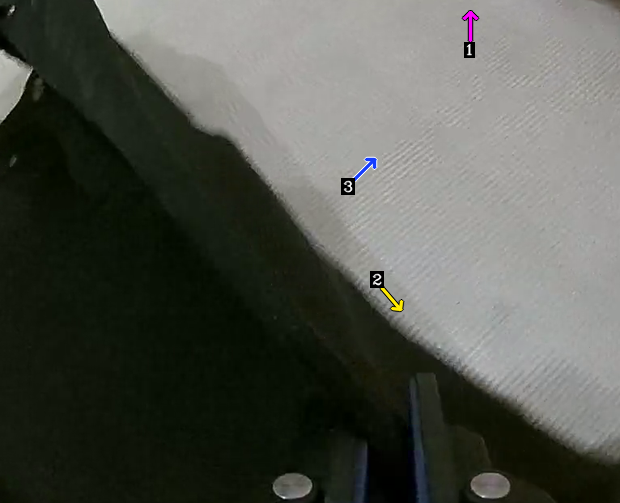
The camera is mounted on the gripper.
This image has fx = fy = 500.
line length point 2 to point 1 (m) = 0.192
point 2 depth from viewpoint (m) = 0.216
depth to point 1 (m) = 0.272
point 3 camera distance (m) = 0.251
